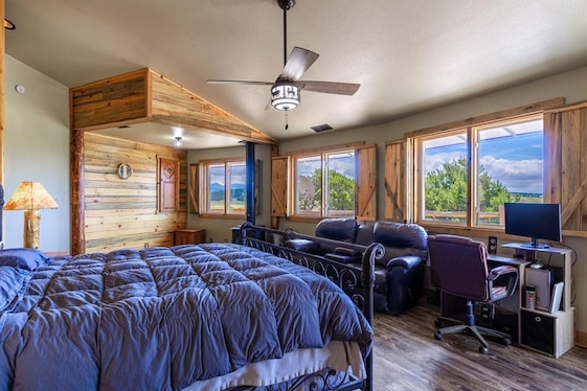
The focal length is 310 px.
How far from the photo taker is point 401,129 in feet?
15.6

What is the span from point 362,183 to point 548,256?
8.47ft

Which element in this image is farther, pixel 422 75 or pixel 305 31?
pixel 422 75

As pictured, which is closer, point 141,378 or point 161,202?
point 141,378

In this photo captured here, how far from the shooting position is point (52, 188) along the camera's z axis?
4.16 metres

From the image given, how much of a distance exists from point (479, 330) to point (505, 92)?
2.60 metres

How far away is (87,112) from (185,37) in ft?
7.54

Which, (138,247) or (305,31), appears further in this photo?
(138,247)

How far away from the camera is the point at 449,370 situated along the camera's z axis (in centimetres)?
252

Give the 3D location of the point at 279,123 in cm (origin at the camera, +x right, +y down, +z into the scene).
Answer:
(-25, -128, 551)

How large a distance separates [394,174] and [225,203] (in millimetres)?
3934

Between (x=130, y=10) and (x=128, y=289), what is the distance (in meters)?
2.58

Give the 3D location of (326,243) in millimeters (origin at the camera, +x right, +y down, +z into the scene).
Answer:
(258, 373, 2440)

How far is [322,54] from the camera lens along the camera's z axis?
326 cm

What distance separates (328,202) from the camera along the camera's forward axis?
5.89m

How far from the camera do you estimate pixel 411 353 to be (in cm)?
278

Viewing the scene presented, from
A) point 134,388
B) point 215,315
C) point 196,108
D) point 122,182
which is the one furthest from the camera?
point 122,182

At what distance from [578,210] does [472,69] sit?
1.67 m

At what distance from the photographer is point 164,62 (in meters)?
3.69

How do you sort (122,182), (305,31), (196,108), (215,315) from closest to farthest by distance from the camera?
(215,315) < (305,31) < (196,108) < (122,182)

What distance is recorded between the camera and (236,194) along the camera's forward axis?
23.2 ft

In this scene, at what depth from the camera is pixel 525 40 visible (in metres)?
2.72

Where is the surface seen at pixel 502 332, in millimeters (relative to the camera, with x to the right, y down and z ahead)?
(2041, 1347, 3132)
